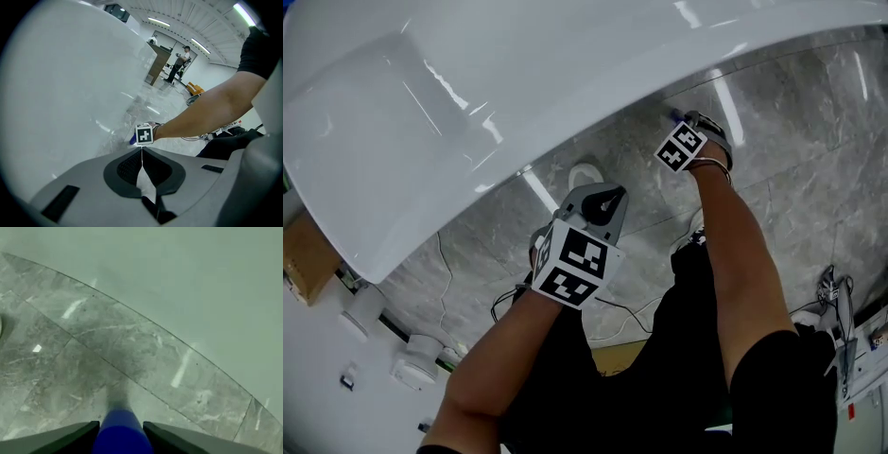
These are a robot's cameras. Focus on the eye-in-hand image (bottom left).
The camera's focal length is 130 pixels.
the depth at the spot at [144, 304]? 22.9 cm or so.
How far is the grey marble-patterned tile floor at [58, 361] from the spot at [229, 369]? Roughly 31.8 cm.
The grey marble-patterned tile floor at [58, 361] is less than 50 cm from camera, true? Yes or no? Yes.
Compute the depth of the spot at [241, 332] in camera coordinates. Maybe 15.6 cm.
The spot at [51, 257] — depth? It's about 23.8 cm away.
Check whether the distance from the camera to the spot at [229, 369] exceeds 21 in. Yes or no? No.
